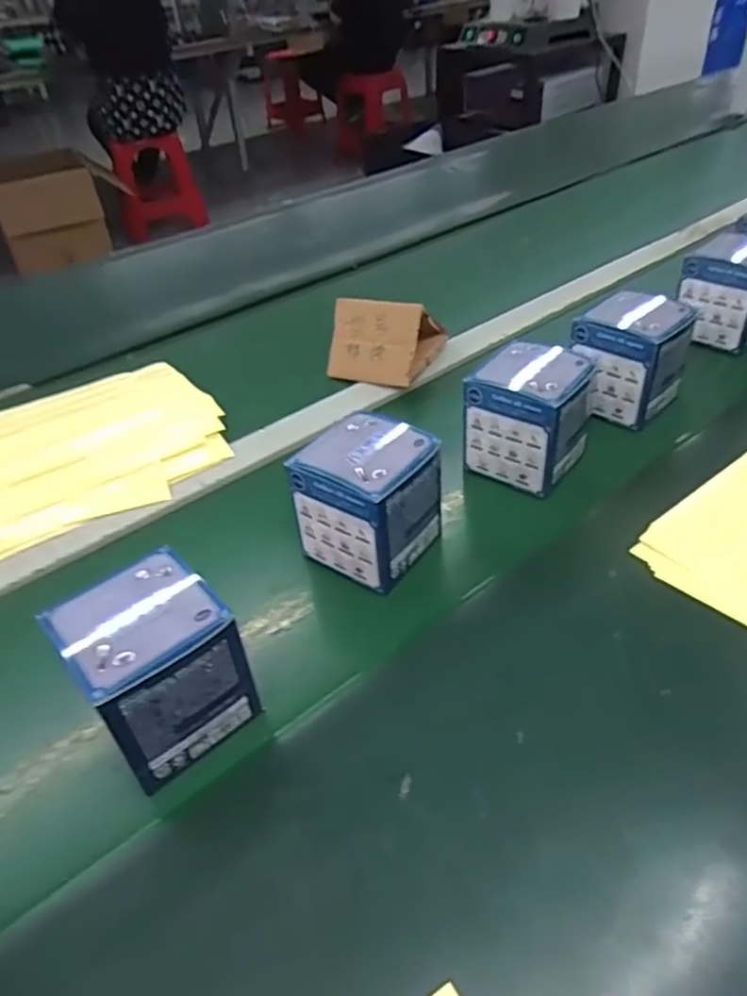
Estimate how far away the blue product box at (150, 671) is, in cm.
38.5
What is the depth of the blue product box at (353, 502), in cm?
48.6
